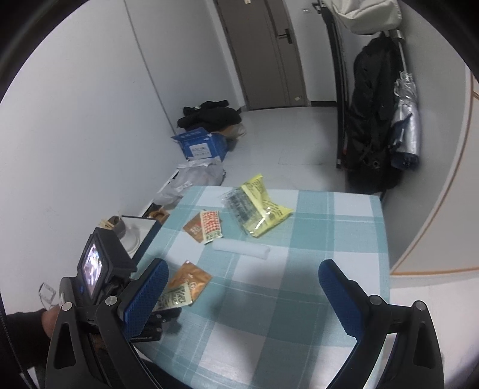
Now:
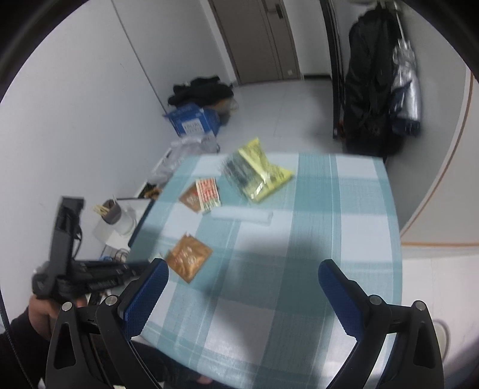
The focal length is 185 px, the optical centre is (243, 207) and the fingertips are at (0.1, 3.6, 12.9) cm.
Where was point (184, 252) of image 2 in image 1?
[185, 278]
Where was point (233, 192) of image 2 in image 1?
[235, 226]
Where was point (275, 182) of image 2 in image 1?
[274, 219]
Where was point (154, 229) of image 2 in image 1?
[158, 253]
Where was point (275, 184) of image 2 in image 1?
[274, 221]
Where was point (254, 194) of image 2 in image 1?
[254, 230]
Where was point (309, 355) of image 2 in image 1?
[294, 379]
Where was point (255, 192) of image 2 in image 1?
[254, 228]
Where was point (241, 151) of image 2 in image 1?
[243, 187]
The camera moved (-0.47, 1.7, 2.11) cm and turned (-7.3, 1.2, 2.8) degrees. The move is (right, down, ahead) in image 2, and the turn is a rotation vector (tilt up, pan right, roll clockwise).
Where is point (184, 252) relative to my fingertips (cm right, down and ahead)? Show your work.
In image 1: (185, 278)
Lens distortion: small
With the camera's turn undone = (185, 278) rotated by (7.3, -1.2, -2.8) degrees = (186, 255)
Shift in y = 255 - 252 = 3 px, too small to triangulate
Depth ≈ 25.8 cm
Right of the camera ≈ -8.8 cm
Down from the camera ≈ 6.7 cm
From the fingertips = (right, down, depth) - fingertips = (-8.8, 6.7, 25.8) - (0.1, 3.6, 12.9) = (-8.9, 3.1, 12.9) cm
Between the fingers? no
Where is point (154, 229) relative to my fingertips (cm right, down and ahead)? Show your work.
In image 1: (158, 253)
Lens distortion: too large to triangulate
Depth ≈ 30.6 cm
Right of the camera ≈ -16.4 cm
Down from the camera ≈ 4.0 cm
From the fingertips = (right, down, depth) - fingertips = (-16.4, 4.0, 30.6) - (0.1, 3.6, 12.9) = (-16.5, 0.4, 17.7) cm
Between the fingers? no
